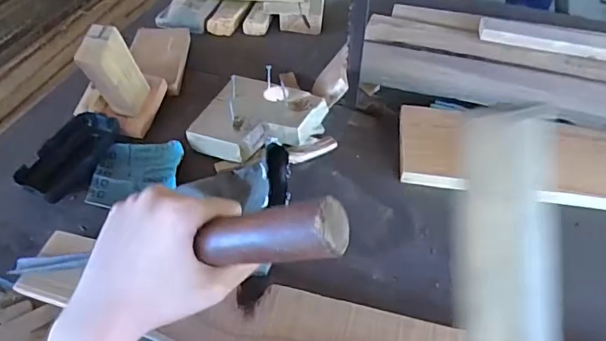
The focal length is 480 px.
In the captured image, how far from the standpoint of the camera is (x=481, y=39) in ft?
1.990

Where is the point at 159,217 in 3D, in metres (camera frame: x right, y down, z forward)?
(-0.080, 0.026, 0.262)

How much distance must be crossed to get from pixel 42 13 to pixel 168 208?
1.406m

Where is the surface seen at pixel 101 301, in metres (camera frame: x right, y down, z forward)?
(-0.111, 0.072, 0.257)

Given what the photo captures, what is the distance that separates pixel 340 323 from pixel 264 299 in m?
0.061

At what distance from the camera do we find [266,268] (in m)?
0.396

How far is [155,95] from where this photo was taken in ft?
1.698

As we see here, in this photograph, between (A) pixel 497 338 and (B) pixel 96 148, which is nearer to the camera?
(A) pixel 497 338

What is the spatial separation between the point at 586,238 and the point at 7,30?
145.0 cm

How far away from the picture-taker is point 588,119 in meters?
0.502

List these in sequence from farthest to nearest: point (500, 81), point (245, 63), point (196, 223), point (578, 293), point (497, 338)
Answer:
point (245, 63), point (500, 81), point (578, 293), point (196, 223), point (497, 338)

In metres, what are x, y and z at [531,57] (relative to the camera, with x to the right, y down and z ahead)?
(0.277, -0.137, 0.585)

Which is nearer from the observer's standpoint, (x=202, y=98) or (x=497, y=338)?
(x=497, y=338)

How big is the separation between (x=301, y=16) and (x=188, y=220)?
17.56 inches

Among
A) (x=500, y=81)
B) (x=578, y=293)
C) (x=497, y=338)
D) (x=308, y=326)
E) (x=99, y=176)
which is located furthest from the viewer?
(x=500, y=81)

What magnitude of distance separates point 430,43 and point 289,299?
0.390 meters

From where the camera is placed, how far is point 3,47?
128.1 centimetres

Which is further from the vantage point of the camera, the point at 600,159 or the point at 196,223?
the point at 600,159

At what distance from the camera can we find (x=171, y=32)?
1.923 ft

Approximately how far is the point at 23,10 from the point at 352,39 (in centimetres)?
124.5

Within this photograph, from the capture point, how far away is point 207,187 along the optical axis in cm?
42.6

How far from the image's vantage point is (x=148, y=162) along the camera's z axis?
483 mm

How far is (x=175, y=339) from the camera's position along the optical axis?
338 mm
